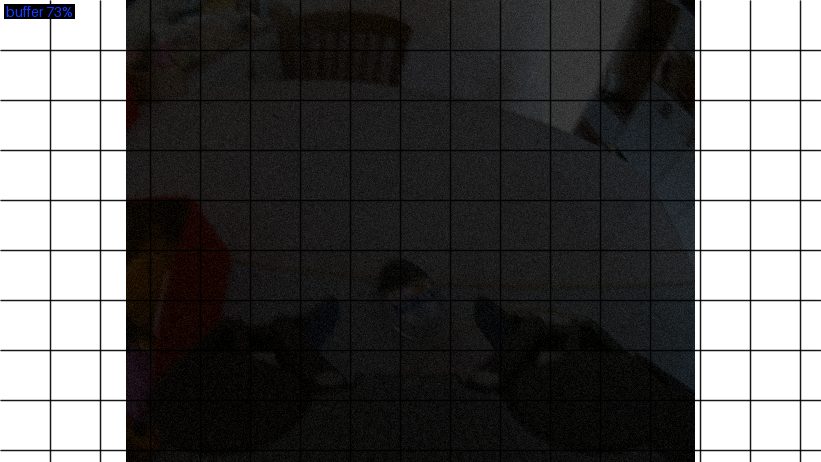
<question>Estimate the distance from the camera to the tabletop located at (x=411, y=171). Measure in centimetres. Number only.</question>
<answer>25.2</answer>
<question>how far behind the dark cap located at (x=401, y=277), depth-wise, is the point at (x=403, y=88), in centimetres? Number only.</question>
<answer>17.6</answer>
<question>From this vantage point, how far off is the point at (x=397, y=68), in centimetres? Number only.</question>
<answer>77.0</answer>
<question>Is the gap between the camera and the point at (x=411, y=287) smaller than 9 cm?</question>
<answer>no</answer>
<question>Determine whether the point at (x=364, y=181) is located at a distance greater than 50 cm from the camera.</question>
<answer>no</answer>
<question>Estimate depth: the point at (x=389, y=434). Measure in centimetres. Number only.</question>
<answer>4.0</answer>
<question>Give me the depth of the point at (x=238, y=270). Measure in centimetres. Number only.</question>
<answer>17.0</answer>
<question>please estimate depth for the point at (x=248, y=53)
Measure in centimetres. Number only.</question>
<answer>49.8</answer>
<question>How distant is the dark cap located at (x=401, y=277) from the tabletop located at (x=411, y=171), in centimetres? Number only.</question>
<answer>12.0</answer>
